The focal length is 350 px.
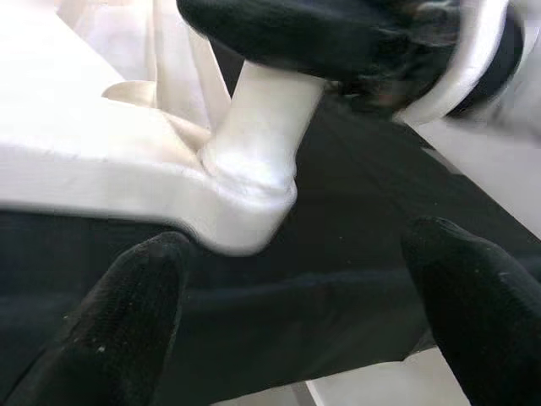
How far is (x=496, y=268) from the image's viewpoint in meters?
0.068

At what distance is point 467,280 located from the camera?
0.234 feet

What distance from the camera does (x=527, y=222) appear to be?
502 mm

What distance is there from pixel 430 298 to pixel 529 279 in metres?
0.021

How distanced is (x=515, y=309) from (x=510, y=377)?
11 millimetres

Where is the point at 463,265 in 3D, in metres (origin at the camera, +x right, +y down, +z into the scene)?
(0.041, 0.013, 0.074)

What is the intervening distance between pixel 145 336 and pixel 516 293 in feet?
0.232

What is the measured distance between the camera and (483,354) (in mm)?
65

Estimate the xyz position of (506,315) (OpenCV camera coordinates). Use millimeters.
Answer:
(43, 21, 62)

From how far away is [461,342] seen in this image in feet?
0.232

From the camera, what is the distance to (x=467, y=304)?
0.230 feet

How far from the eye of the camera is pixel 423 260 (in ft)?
0.282

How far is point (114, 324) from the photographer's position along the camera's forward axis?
6.2 cm

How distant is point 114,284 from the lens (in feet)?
0.224

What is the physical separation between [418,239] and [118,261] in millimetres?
77

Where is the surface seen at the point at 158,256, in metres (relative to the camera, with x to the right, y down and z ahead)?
(-0.027, 0.013, 0.083)
